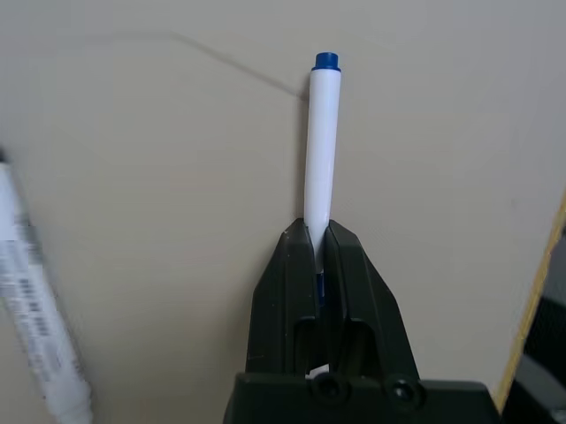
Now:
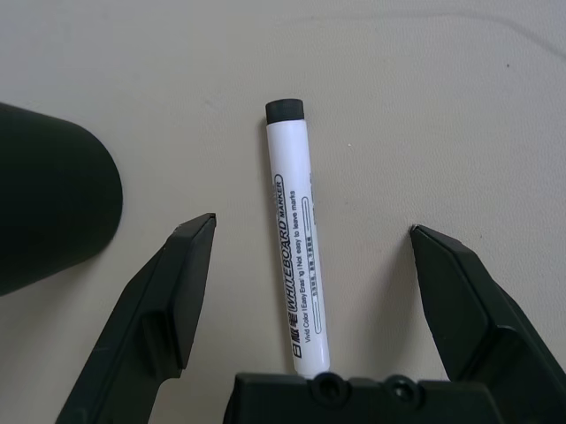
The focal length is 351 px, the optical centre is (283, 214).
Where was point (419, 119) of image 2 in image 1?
[149, 162]
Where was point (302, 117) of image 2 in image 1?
moved
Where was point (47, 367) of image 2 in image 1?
out of view
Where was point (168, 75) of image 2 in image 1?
out of view
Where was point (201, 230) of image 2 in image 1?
on the gripper
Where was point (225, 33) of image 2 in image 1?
out of view
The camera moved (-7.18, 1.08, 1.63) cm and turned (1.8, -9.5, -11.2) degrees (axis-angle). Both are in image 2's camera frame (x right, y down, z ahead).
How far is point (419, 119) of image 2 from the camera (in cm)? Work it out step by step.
Match in image 1: (149, 162)
Lens distortion: small
Corrected for the turn = (149, 162) rotated by (-1.8, 9.5, 11.2) degrees = (223, 157)
Parallax in x = 223 - 419 = -196 px
Pixels from centre = 223 - 283 = -60 px
Depth = (focal length · move right - pixels from centre · move ahead) / parallax = (351 · (-7.18) - (-60) · 1.63) / (-196) = (-2520.18 - (-97.8)) / (-196) = -2422.38 / (-196) = 12.4 cm
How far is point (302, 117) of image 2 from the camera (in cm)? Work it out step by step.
Match in image 1: it moved, so can't triangulate
Estimated depth ≈ 12.6 cm
